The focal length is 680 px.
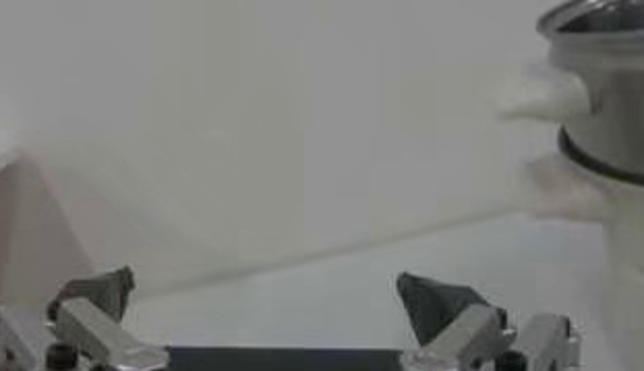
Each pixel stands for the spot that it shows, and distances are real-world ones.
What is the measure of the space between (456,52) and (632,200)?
0.358 meters

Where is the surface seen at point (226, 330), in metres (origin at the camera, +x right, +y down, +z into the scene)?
(-0.092, 0.135, 0.652)

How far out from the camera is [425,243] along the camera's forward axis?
0.716 meters

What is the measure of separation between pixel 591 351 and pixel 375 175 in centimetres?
29.9

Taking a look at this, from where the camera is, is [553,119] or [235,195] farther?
[235,195]

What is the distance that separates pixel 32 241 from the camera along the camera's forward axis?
2.499ft

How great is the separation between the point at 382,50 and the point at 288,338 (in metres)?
0.294

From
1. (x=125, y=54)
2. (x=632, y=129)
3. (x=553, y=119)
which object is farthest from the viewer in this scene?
(x=125, y=54)

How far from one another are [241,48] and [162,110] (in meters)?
0.109

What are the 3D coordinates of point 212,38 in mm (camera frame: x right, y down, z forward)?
(-115, -152, 688)

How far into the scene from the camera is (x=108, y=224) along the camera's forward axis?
75.3cm

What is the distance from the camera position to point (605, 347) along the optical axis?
483 millimetres

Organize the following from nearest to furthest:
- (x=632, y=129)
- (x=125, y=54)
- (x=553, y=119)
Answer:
1. (x=632, y=129)
2. (x=553, y=119)
3. (x=125, y=54)

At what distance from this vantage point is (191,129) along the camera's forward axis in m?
0.718

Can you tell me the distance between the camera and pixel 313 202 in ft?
2.427

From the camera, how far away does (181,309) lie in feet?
2.355

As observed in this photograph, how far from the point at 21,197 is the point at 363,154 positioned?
0.387 m

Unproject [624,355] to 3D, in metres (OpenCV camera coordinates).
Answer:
(0.184, 0.102, 0.455)

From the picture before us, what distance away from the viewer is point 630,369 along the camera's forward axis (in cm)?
45.5

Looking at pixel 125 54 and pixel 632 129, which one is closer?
pixel 632 129

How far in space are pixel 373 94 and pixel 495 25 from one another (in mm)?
136

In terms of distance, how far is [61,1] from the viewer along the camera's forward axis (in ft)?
2.225
